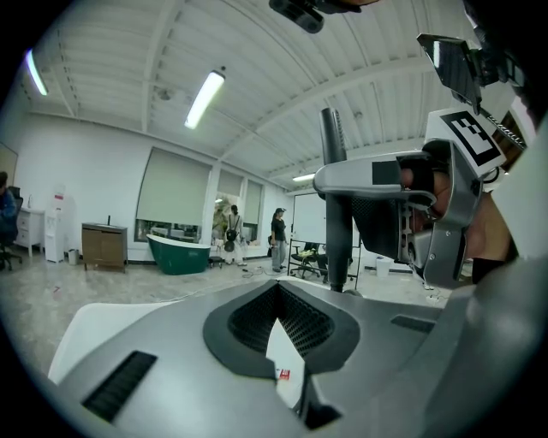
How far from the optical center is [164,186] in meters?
2.294

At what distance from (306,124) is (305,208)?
1.519 metres

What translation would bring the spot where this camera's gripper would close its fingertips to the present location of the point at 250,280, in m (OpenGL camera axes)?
(-0.505, -1.148, -2.190)

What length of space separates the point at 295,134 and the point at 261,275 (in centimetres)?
298.2

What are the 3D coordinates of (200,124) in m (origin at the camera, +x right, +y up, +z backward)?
(-1.450, 1.790, -1.951)

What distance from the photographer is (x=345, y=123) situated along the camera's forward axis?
177.2 cm

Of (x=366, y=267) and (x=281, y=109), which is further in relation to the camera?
(x=366, y=267)

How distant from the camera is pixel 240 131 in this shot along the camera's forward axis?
7.307ft

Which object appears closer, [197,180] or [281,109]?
[281,109]

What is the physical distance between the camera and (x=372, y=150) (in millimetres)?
2096

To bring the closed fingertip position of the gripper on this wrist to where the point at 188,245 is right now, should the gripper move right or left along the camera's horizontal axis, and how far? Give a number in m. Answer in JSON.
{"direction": "left", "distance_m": 1.630}

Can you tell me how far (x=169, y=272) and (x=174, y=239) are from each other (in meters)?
1.020

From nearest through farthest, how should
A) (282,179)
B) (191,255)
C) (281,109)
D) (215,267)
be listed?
(281,109)
(191,255)
(215,267)
(282,179)

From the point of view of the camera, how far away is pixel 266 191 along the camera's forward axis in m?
4.355

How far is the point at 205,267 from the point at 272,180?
329.0 centimetres

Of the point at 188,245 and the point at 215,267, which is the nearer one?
the point at 188,245

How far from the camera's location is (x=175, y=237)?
101.91 inches

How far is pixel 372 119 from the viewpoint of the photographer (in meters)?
1.517

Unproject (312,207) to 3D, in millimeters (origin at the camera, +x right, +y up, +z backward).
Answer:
(628, 178, -2225)

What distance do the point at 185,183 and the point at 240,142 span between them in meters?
1.615

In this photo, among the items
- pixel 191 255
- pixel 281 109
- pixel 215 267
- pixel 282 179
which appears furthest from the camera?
pixel 282 179

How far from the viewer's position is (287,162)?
335.1 centimetres

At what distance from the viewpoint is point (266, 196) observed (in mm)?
4356

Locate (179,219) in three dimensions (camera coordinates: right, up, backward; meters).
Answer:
(-2.243, -0.045, -2.578)

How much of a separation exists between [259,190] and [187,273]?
3203 millimetres

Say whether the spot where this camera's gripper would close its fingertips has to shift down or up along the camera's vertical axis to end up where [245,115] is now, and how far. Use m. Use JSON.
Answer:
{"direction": "up", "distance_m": 1.798}

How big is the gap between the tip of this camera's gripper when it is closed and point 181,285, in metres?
2.340
